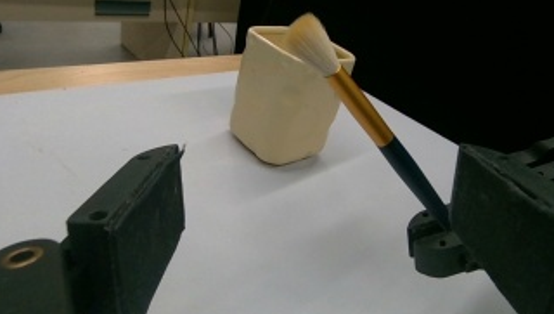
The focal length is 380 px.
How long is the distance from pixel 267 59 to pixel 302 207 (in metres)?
0.127

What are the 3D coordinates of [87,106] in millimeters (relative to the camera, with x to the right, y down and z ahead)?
(-184, -49, 364)

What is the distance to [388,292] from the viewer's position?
265 millimetres

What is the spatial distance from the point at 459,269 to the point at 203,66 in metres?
0.473

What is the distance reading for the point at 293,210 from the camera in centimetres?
31.3

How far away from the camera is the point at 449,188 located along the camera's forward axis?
1.313ft

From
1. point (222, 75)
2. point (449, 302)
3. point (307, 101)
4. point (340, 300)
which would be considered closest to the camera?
point (340, 300)

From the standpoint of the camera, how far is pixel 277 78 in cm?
30.9

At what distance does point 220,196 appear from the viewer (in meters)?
0.305

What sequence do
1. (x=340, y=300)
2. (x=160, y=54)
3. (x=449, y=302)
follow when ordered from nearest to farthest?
(x=340, y=300), (x=449, y=302), (x=160, y=54)

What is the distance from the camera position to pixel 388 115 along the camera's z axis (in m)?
0.528

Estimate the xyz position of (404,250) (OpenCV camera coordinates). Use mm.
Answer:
(103, 75, 304)

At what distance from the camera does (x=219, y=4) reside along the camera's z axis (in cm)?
161.2

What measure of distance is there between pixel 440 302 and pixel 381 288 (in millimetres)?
44

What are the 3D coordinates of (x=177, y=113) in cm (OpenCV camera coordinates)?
(-10.5, -4.6, 39.5)

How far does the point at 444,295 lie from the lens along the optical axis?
0.273 metres

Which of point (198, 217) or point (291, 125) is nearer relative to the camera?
point (198, 217)

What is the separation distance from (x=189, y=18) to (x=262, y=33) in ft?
4.456

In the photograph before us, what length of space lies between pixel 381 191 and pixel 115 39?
81.50 inches

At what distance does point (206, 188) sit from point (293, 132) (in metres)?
0.089

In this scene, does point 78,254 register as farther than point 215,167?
No

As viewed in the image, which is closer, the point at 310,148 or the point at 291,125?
the point at 291,125

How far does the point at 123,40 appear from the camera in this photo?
1990 millimetres
